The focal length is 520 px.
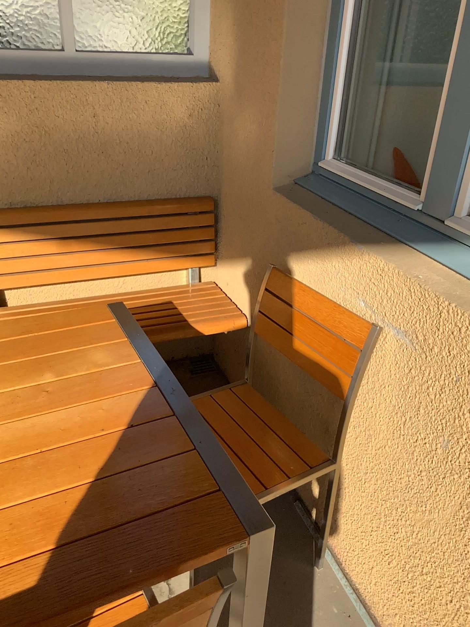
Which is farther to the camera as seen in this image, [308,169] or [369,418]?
[308,169]

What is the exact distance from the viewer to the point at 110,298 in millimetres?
2240

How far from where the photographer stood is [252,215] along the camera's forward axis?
1955mm

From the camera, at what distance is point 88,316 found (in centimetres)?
145

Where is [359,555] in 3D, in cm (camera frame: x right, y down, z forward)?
(36, 71, 153)

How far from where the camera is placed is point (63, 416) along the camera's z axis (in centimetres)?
108

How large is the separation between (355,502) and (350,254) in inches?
28.4

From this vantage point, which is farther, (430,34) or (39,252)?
(39,252)

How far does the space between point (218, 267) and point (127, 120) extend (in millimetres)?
714

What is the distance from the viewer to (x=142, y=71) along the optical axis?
2.03 metres

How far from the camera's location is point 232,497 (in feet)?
3.05

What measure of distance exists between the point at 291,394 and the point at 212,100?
48.2 inches

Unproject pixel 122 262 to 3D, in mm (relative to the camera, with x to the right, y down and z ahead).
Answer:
(-479, -209, 2205)

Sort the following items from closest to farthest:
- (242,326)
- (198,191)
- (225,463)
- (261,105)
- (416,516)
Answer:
(225,463) < (416,516) < (261,105) < (242,326) < (198,191)

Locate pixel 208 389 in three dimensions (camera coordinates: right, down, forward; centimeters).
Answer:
(-13, 35, 238)

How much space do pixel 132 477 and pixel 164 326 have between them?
3.60 ft

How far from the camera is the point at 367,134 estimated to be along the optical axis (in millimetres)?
1947

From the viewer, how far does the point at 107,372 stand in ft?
4.03

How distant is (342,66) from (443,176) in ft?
1.98

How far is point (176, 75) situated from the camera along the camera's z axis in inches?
80.9

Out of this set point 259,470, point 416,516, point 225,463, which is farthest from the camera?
point 259,470

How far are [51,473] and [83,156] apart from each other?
144 cm

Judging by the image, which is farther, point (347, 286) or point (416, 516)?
point (347, 286)
